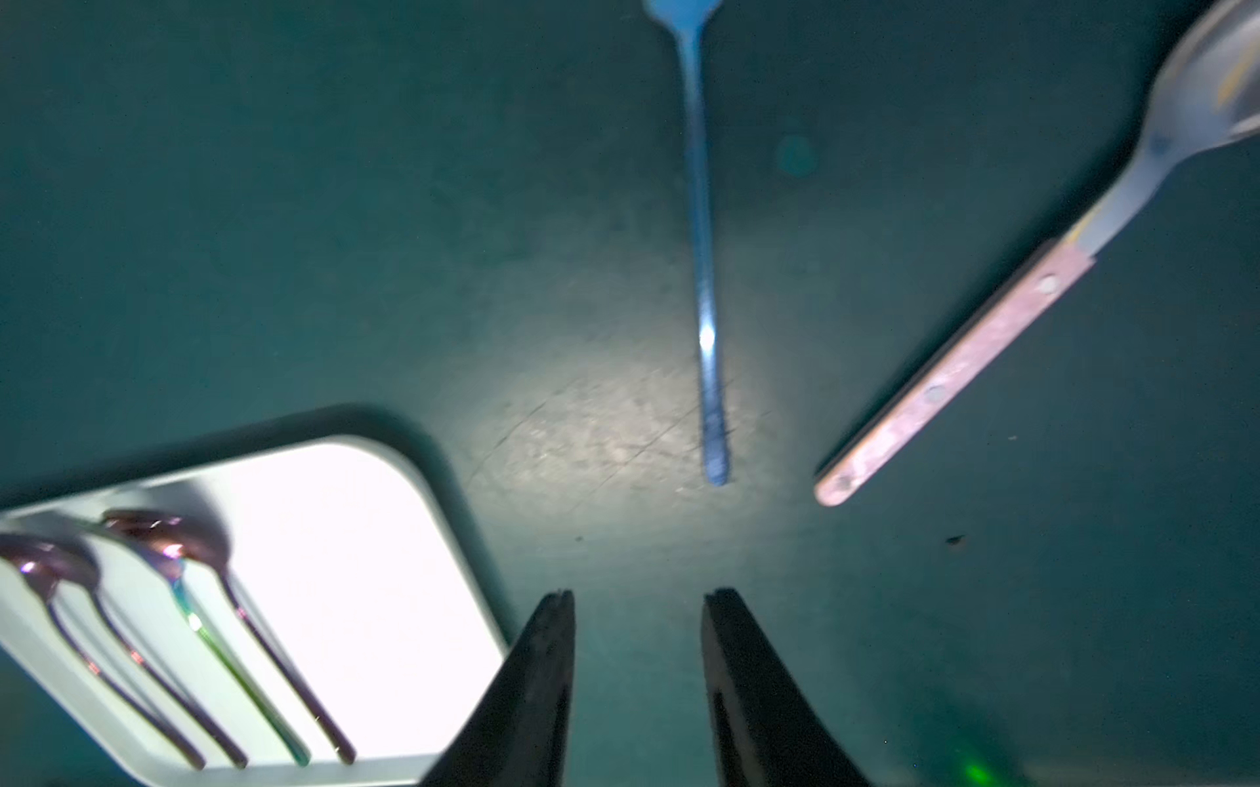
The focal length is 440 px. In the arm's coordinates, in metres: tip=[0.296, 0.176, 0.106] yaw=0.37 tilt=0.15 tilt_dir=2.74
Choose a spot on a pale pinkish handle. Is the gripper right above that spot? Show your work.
Pale pinkish handle: at (1056, 266)
Spot straight below the gripper: (666, 429)
Offset right in the image ≈ 0.124 m
Offset up in the image ≈ 0.065 m
Image right, in the arm's axes = (cos(yaw), sin(yaw)) = (cos(0.37), sin(0.37)) = (0.932, 0.362)
Image up, in the arm's axes = (-sin(yaw), cos(yaw)) = (-0.362, 0.932)
Move = offset right × image right + offset up × image up = 0.124 × (0.932, 0.362) + 0.065 × (-0.362, 0.932) = (0.092, 0.105) m
Target = tip + move = (0.296, 0.176) + (0.092, 0.105) = (0.388, 0.281) m
Length of the move = √(0.092² + 0.105²) = 0.140 m
Lined up (within 0.02 m)? 0.140 ≥ 0.02, so no
